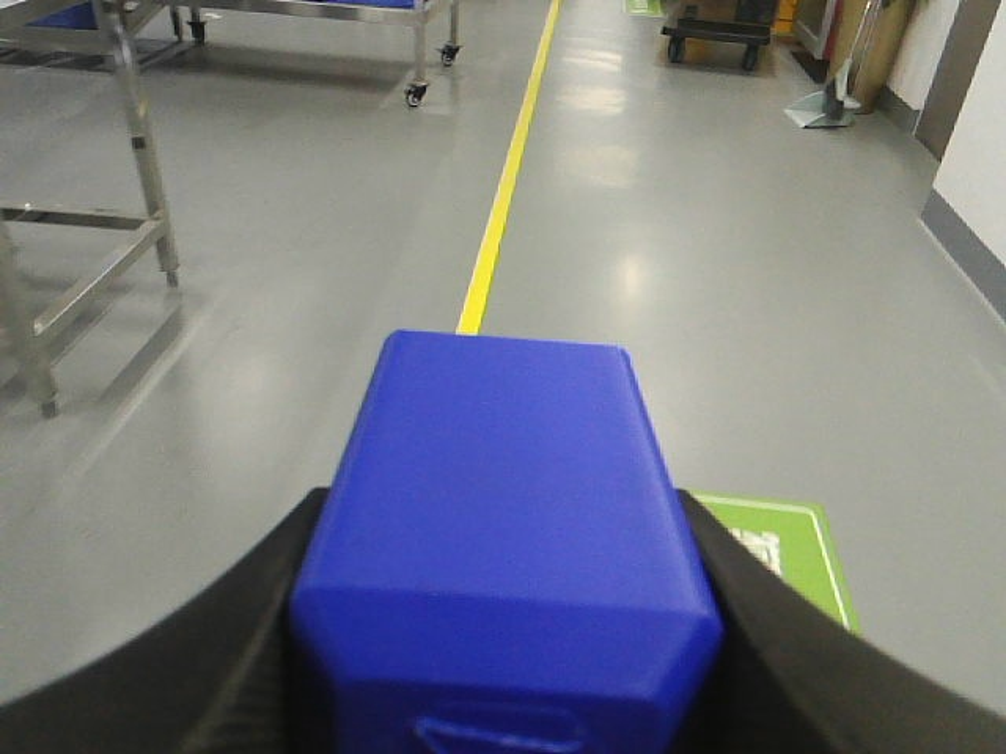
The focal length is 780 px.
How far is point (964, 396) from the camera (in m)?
1.867
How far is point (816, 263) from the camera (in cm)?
240.6
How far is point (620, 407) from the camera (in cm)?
13.9
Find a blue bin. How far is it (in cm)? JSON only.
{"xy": [500, 592], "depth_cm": 10.1}
